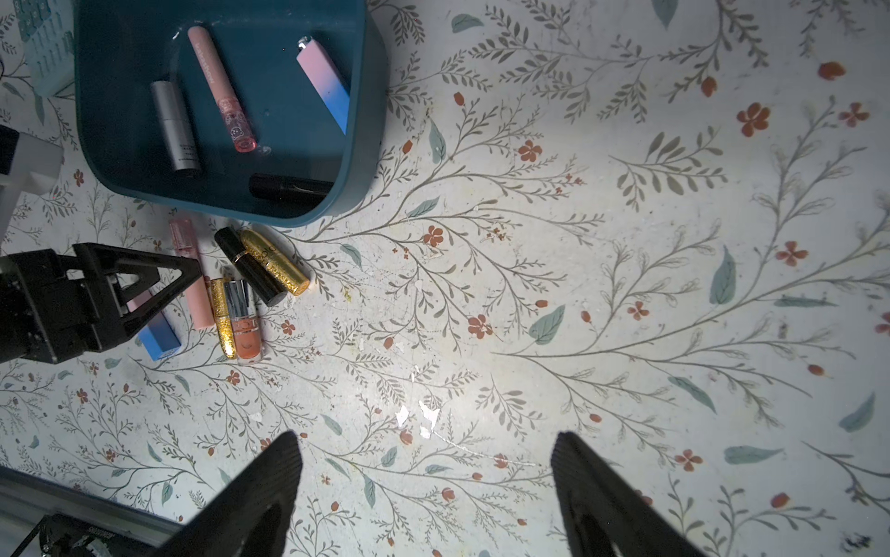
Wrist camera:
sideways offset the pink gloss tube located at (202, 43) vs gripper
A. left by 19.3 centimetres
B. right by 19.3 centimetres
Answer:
A. left by 19.3 centimetres
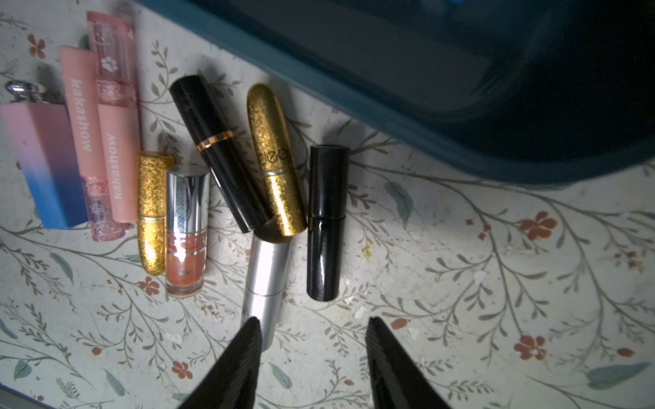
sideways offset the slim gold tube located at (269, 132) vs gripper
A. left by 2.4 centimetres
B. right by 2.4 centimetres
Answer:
A. left by 2.4 centimetres
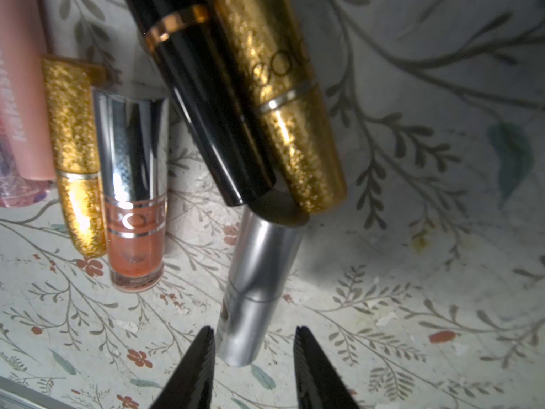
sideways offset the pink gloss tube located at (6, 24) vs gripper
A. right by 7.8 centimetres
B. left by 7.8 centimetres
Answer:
B. left by 7.8 centimetres
